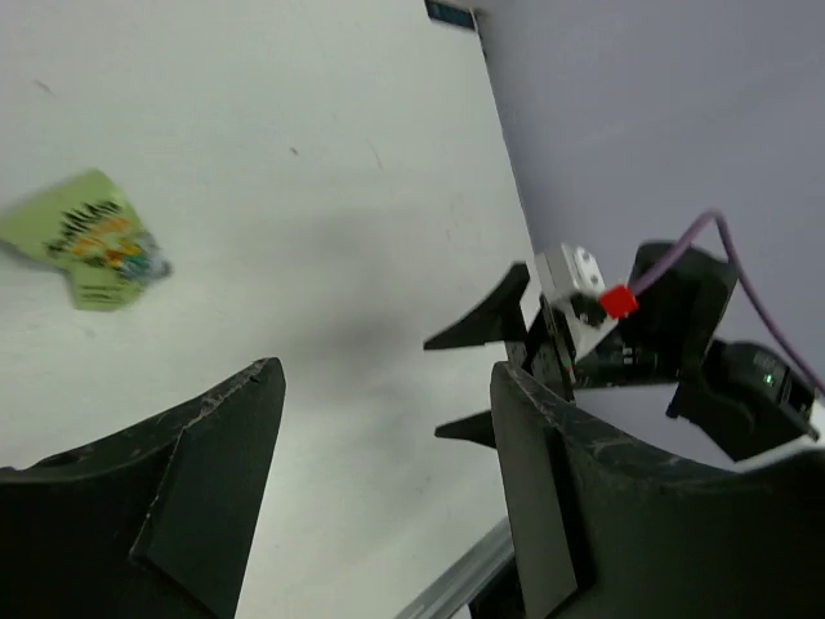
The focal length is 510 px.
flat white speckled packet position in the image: not in frame
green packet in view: 1
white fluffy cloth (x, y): white fluffy cloth not found
